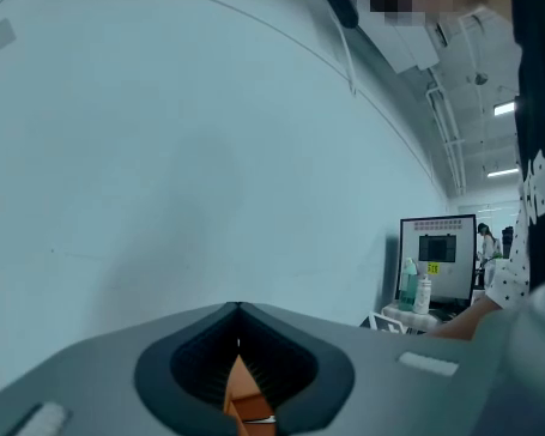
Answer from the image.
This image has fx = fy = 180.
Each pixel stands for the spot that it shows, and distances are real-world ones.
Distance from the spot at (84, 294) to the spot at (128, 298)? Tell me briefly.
Looks like 0.108 meters.

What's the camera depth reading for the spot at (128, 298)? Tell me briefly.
Approximately 0.320 meters.

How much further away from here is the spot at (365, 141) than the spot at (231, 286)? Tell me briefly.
It's 0.583 meters deeper.

